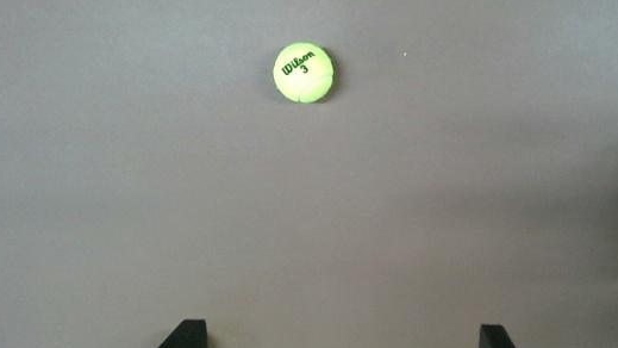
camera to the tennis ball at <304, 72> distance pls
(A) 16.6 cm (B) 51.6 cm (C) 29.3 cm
(B)

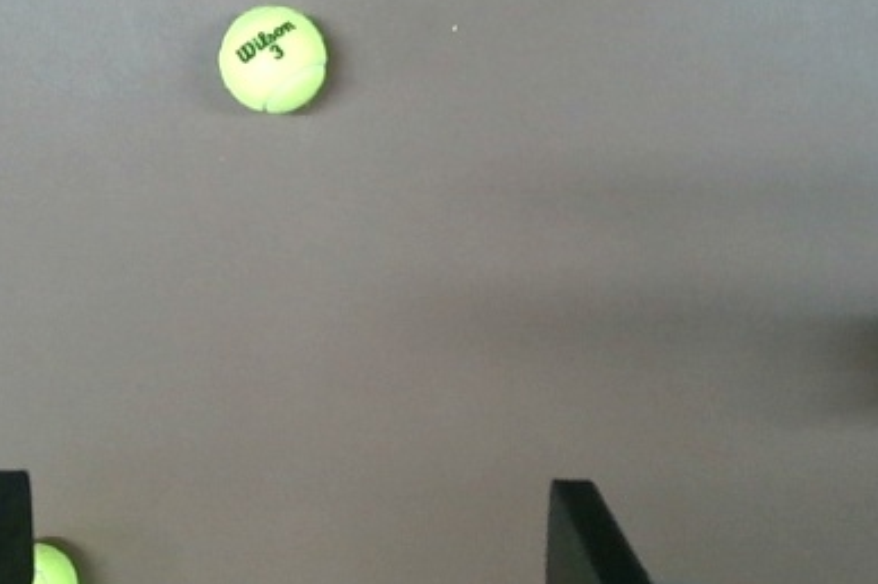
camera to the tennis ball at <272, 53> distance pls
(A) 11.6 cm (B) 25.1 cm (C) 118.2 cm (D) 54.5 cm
(D)

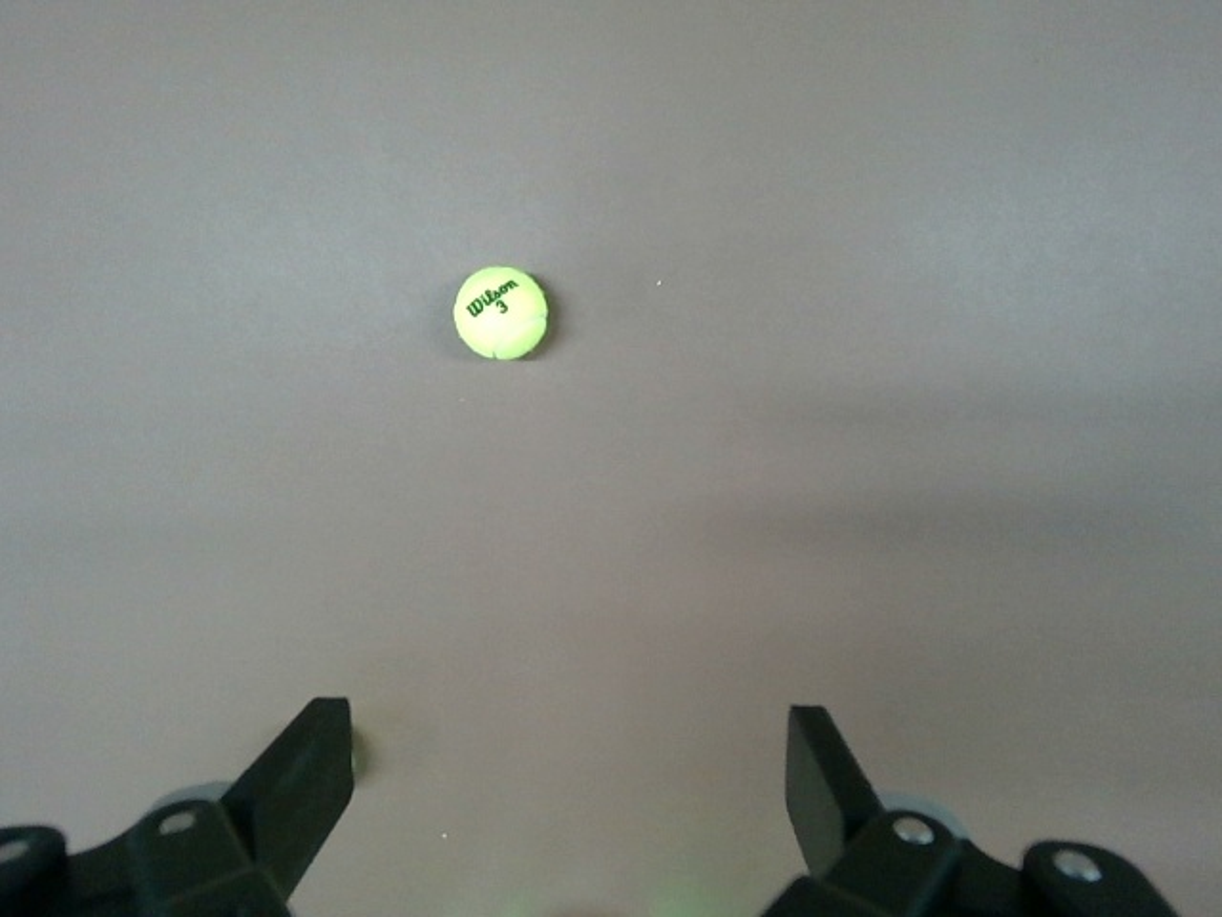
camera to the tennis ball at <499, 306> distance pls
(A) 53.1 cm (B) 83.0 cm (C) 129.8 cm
(A)

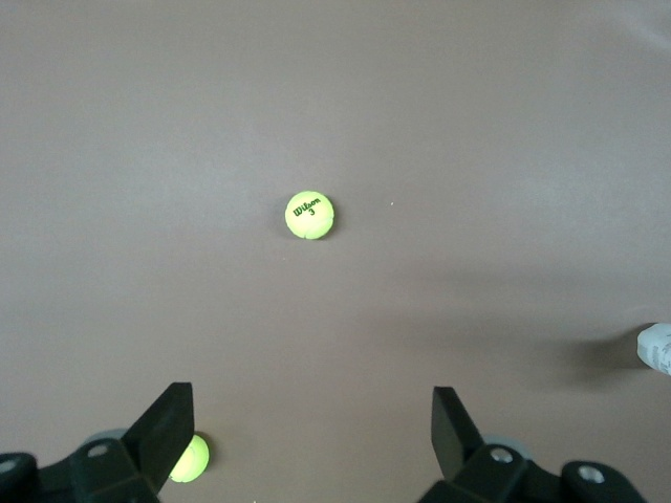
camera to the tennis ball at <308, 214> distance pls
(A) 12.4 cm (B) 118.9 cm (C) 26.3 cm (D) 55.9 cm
(D)

